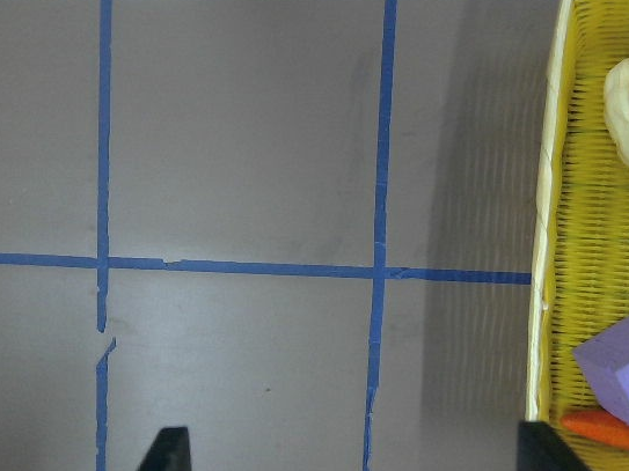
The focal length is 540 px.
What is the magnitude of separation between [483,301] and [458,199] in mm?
90

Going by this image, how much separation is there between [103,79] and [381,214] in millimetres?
266

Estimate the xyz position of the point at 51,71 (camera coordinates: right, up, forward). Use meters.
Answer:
(-0.228, 0.143, 0.465)

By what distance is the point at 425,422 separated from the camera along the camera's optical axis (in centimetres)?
47.1

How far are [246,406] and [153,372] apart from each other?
3.50 inches

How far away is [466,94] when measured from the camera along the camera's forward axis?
1.473ft

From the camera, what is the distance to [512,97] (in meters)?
0.448

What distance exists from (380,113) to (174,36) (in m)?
0.187

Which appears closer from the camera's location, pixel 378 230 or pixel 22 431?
pixel 378 230

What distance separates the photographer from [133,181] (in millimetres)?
468

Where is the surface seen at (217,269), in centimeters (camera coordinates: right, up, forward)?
(-8.5, -2.9, 47.0)

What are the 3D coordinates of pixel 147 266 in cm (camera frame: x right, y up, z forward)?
(-14.7, -2.8, 47.3)

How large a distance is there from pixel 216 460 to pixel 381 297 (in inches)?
8.29

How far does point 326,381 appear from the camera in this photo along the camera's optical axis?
1.550 ft

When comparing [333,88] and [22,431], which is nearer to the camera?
[333,88]

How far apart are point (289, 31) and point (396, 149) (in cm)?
13.4

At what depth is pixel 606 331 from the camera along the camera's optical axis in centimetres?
43.7

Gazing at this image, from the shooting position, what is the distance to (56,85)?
46.6 cm

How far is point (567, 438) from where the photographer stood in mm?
444

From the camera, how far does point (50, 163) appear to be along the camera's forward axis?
47.1cm

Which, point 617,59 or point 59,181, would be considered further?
point 59,181
